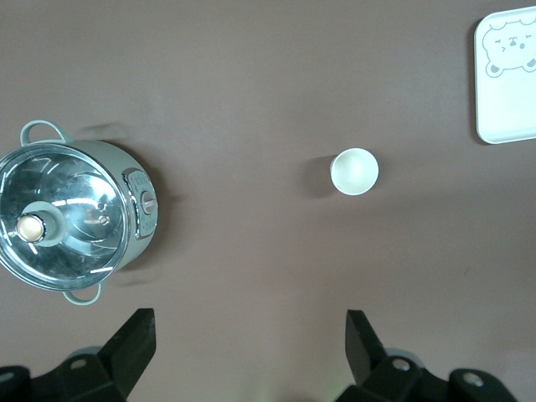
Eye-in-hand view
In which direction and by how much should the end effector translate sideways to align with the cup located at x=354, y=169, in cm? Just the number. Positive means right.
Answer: 15.6
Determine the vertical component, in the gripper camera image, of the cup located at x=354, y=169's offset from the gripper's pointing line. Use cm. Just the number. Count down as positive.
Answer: -8.8
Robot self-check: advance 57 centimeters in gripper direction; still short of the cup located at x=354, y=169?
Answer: No
